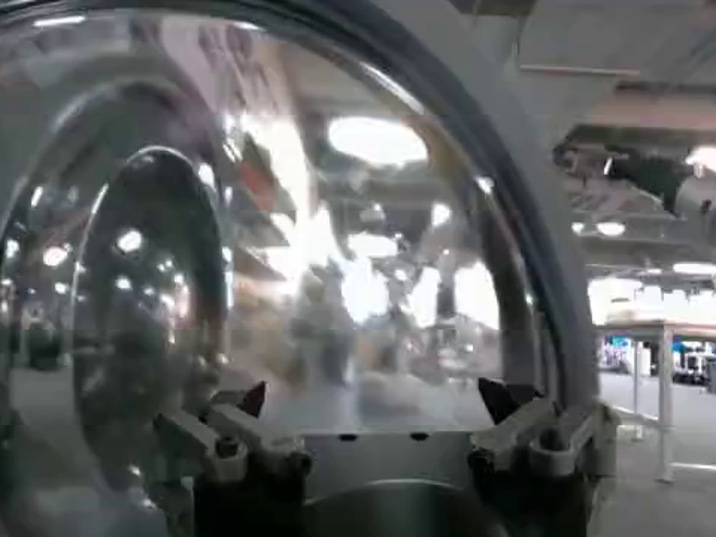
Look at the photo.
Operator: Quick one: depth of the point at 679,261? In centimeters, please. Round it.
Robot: Looks like 530 cm.
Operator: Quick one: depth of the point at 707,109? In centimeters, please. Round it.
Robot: Looks like 516 cm.
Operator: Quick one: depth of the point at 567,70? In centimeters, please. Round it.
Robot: Looks like 455 cm.
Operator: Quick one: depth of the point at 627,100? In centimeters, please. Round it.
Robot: Looks like 517 cm.
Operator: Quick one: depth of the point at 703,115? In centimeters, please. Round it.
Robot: Looks like 517 cm.
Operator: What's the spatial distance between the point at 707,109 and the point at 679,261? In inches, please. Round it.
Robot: Around 63 in.
